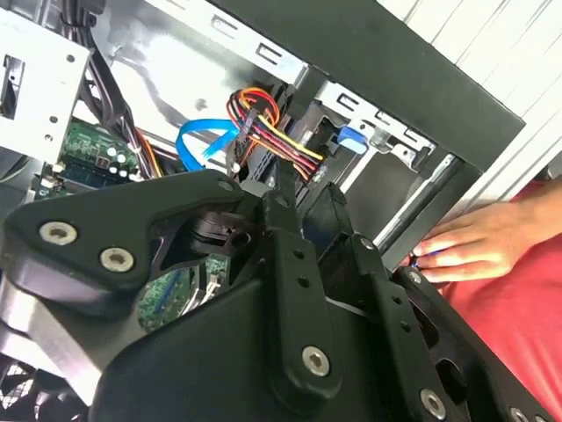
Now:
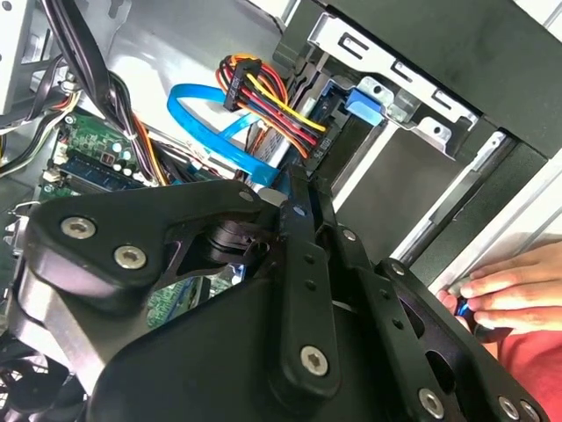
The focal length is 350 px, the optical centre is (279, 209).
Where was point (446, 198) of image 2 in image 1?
[411, 202]
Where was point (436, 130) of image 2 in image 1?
[405, 153]
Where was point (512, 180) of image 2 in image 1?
[458, 189]
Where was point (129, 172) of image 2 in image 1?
[125, 174]
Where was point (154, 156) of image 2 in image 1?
[157, 166]
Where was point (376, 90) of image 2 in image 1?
[361, 127]
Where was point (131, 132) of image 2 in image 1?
[136, 146]
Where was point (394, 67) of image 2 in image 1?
[377, 115]
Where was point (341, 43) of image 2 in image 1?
[338, 100]
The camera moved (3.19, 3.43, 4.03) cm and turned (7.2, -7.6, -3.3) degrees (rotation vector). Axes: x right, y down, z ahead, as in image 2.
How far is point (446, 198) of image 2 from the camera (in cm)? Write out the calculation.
Same point in image 1: (411, 202)
Lens distortion: small
Corrected for the turn = (411, 202) rotated by (-7.2, 7.6, 3.3) degrees = (467, 257)
Parallax in y = 257 - 198 = 59 px
Pixels from centre = 257 - 209 = 48 px
Depth = (focal length * move down - pixels from centre * move ahead) / parallax = (350 * 3.43 - 48 * 4.03) / 59 = (1200.5 - 193.44) / 59 = 1007.06 / 59 = 17.1 cm
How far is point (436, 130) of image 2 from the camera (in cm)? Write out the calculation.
Same point in image 1: (405, 153)
Lens distortion: small
Corrected for the turn = (405, 153) rotated by (-7.2, 7.6, 3.3) degrees = (461, 205)
Parallax in y = 205 - 130 = 75 px
Pixels from centre = 205 - 209 = -4 px
Depth = (focal length * move down - pixels from centre * move ahead) / parallax = (350 * 3.43 - (-4) * 4.03) / 75 = (1200.5 - (-16.12)) / 75 = 1216.62 / 75 = 16.2 cm
